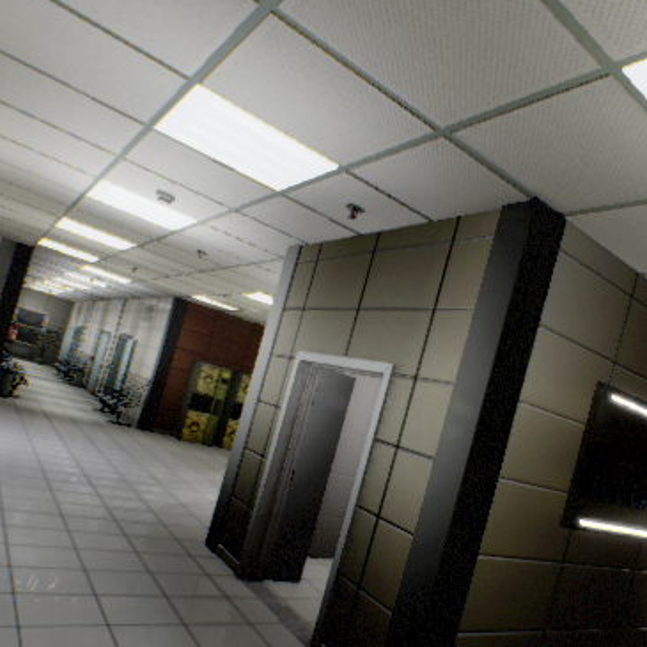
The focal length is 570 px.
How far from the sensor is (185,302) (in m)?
14.6

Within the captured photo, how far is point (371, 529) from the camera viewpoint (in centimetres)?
378

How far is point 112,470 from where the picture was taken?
8633mm

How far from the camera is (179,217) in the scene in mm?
6642

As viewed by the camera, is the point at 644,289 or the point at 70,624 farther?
the point at 644,289

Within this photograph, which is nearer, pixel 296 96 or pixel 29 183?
pixel 296 96

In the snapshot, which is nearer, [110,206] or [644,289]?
[644,289]

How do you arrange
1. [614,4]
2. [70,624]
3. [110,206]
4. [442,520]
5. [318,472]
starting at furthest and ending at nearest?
[110,206] → [318,472] → [70,624] → [442,520] → [614,4]

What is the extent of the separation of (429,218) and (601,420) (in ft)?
6.40

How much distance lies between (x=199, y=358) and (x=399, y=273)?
10990 mm

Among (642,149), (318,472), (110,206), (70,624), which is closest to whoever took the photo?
(642,149)

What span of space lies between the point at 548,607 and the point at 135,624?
2859mm

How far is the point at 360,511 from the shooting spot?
3940mm

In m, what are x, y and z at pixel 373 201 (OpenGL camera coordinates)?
(0.39, 0.86, -4.32)

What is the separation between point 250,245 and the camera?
6.91m

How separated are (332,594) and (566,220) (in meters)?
2.99

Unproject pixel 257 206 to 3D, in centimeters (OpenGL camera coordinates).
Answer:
(-53, 98, -536)

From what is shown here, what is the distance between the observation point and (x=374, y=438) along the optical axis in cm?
401

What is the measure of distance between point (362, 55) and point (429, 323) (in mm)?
1804

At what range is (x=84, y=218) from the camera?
8.40 m

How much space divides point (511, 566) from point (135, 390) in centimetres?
1300

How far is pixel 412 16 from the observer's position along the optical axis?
2343mm

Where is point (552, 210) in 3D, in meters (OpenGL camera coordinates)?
(1.42, 0.68, -3.46)
